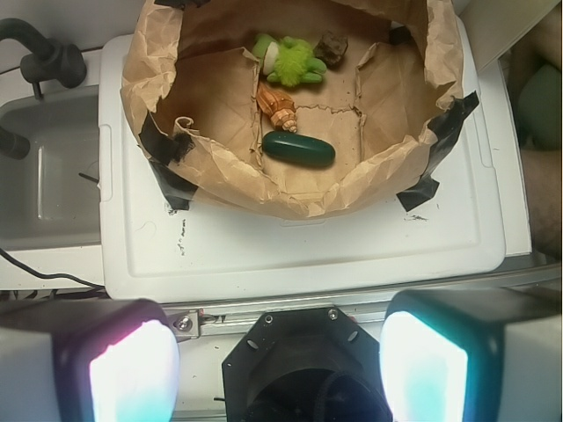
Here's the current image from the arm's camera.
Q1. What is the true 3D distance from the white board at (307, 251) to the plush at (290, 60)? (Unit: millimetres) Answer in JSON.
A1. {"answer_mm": 187}

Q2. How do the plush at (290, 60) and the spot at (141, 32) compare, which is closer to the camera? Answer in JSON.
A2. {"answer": "spot at (141, 32)"}

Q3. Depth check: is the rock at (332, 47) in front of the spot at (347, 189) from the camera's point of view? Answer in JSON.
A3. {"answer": false}

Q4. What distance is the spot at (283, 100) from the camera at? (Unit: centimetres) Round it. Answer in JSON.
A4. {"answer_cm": 27}

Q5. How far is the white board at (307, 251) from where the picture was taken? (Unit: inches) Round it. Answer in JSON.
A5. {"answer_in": 11}

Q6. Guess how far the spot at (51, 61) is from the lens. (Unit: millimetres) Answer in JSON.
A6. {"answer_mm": 289}

